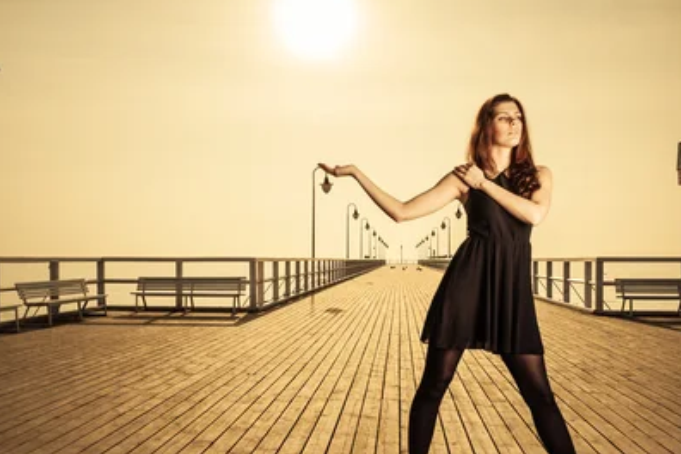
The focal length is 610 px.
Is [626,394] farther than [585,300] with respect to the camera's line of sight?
No

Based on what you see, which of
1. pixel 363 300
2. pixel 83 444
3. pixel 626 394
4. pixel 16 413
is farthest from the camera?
pixel 363 300

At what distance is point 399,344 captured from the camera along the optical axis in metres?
8.24

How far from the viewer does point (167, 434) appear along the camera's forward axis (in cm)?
392

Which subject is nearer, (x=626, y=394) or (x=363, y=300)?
(x=626, y=394)

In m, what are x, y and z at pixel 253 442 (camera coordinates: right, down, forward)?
(-0.55, 1.36, 3.77)

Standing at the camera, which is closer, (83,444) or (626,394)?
(83,444)

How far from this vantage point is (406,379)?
231 inches

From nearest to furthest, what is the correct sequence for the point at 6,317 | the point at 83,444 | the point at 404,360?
the point at 83,444, the point at 404,360, the point at 6,317

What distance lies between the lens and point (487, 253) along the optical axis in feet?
8.04

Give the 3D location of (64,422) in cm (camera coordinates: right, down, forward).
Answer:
(-194, 137, 416)

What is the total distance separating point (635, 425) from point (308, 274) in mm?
15809

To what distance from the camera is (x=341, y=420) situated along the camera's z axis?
433 cm

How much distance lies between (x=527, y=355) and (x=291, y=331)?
7.50 meters

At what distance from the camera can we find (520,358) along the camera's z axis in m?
2.44

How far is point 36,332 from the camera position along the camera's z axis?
9316mm

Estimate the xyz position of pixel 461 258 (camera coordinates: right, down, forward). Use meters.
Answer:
(0.48, 0.13, 2.43)

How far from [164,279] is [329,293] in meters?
8.81

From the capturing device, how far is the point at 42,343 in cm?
815

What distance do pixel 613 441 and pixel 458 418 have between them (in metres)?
1.03

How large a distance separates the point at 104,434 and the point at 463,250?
278 cm

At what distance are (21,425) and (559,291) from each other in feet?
43.8

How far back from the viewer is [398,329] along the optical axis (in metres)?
10.0
